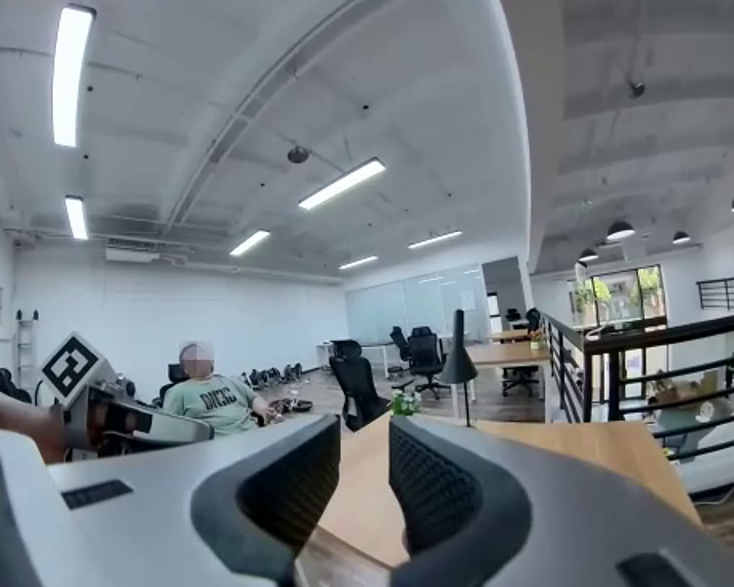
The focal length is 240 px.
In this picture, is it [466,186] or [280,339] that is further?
[280,339]

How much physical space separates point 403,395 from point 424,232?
5468mm

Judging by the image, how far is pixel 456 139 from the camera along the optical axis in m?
3.015

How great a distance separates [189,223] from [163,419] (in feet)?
17.331

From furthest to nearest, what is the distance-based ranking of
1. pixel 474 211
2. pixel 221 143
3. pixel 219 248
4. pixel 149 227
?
pixel 474 211 > pixel 219 248 > pixel 149 227 > pixel 221 143

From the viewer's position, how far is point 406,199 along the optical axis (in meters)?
4.687

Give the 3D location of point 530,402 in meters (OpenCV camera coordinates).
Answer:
(2.038, 1.340, 2.511)

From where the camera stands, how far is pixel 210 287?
478.6cm

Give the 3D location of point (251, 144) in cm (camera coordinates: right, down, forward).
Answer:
(-145.3, -190.4, 262.6)

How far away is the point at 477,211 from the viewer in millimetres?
5325

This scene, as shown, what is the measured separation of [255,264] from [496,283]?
18.885 ft

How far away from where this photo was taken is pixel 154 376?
3474 mm

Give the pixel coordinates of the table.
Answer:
(602, 450)

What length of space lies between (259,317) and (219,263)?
1.602 meters

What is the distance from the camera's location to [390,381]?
4721 mm

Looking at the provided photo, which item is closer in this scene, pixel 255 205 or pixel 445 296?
pixel 255 205

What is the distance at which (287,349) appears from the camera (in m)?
5.863

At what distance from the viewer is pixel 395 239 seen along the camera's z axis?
6.345 metres
